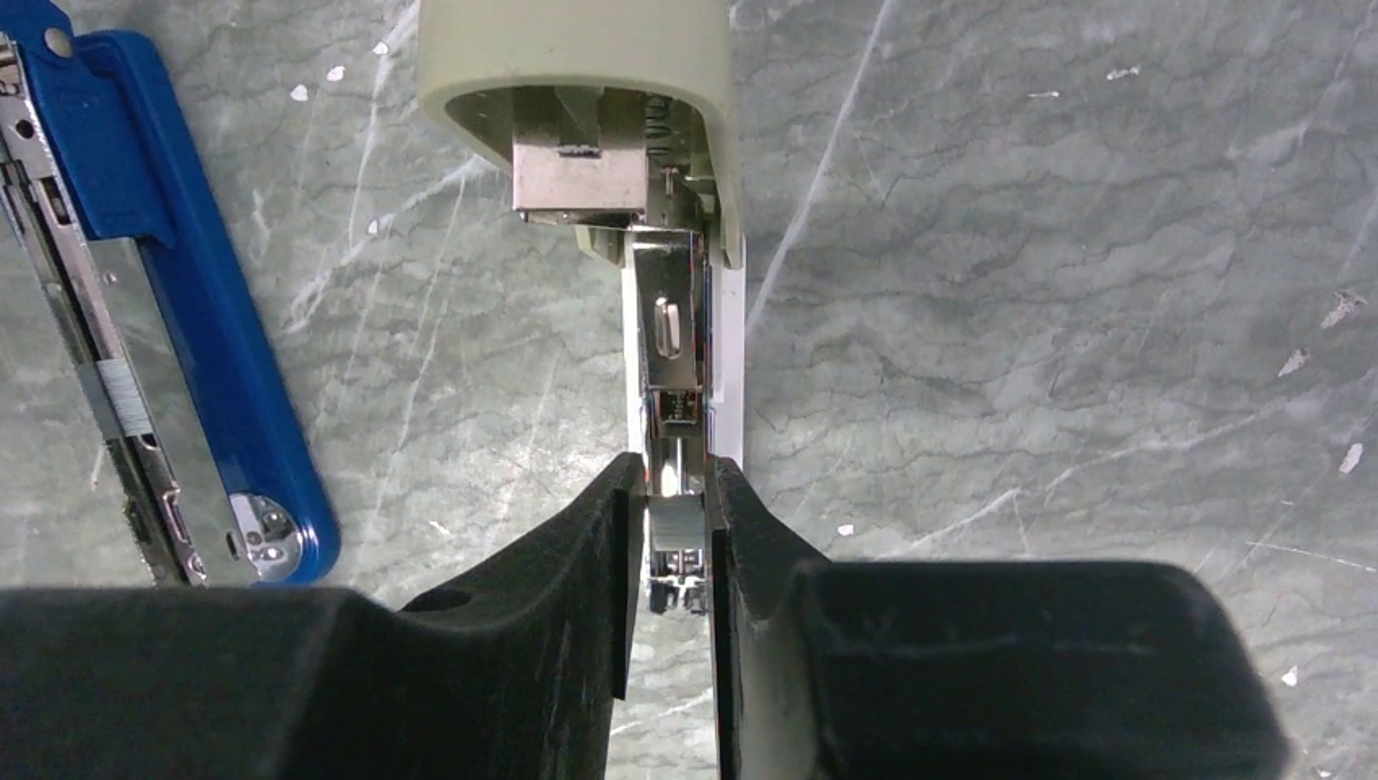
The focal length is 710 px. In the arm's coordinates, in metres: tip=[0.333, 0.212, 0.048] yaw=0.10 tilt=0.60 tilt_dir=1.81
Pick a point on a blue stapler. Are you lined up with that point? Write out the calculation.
Blue stapler: pixel (117, 223)
Where the gripper would land if lowered straight down: (674, 475)
Error right in the image: about -0.132 m
Error up in the image: about 0.051 m
Image right, in the arm's axes = (cos(yaw), sin(yaw)) = (cos(0.10), sin(0.10)) = (0.995, 0.100)
Image up, in the arm's axes = (-sin(yaw), cos(yaw)) = (-0.100, 0.995)
Move = error right * image right + error up * image up = -0.132 * (0.995, 0.100) + 0.051 * (-0.100, 0.995) = (-0.136, 0.038) m
Goal = tip + move = (0.333, 0.212) + (-0.136, 0.038) = (0.197, 0.250) m
Distance to move = sqrt((-0.136)^2 + 0.038^2) = 0.141 m
Lined up (within 0.02 m)? 0.141 >= 0.02, so no
